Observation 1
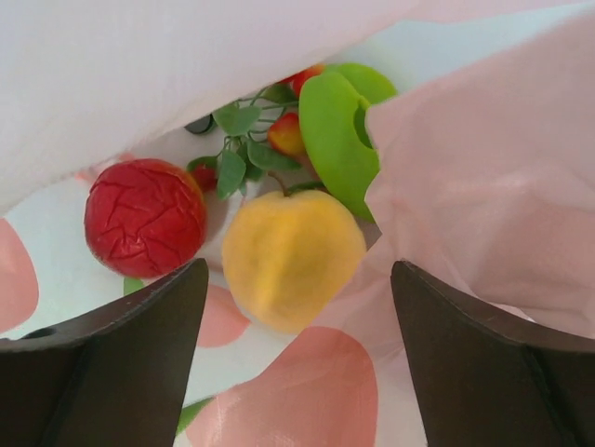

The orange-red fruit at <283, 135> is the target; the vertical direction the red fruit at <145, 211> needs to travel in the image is up.
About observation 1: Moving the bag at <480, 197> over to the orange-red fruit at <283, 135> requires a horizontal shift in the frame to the left.
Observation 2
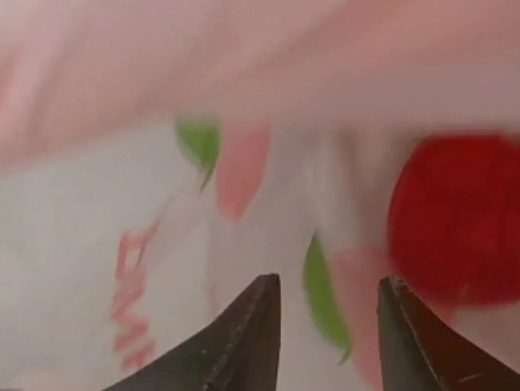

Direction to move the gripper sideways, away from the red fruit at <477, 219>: left.
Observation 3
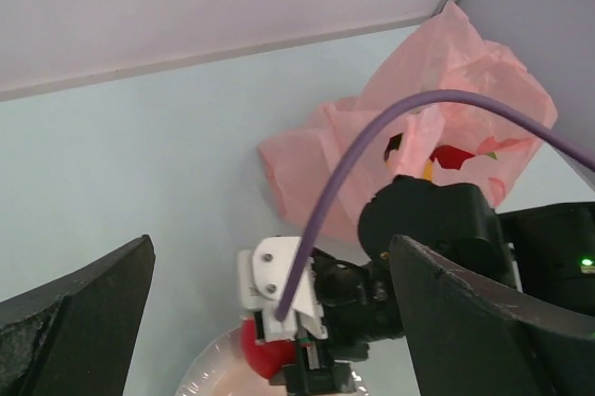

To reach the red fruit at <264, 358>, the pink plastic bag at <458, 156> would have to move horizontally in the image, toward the left.
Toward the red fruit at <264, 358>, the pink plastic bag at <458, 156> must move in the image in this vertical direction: down.
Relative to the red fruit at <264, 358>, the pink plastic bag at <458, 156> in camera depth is farther.
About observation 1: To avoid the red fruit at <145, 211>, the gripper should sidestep right.
